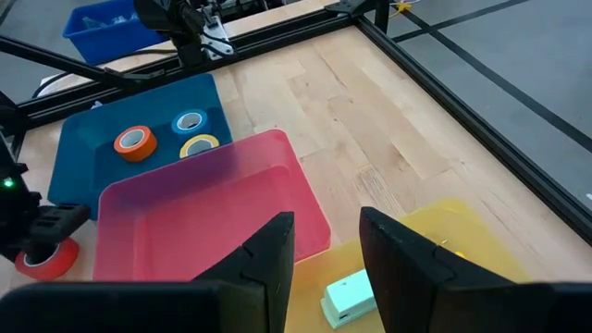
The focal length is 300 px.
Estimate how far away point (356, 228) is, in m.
0.38
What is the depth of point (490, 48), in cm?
204.9
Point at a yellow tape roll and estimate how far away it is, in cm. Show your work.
Location: (202, 142)
Opposite edges: (180, 150), (215, 138)
Size in pixels = √((215 − 180)² + (150 − 138)²) = 37 px
Physical size ≈ 5.6 cm
Distance = focal length × physical size / size in pixels = 300 × 5.6 / 37 = 45.4 cm
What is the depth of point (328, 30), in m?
0.68
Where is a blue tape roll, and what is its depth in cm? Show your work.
Location: (190, 124)
Opposite edges: (173, 130), (207, 117)
Size in pixels = √((207 − 173)² + (130 − 117)²) = 36 px
Physical size ≈ 5.9 cm
Distance = focal length × physical size / size in pixels = 300 × 5.9 / 36 = 49.2 cm
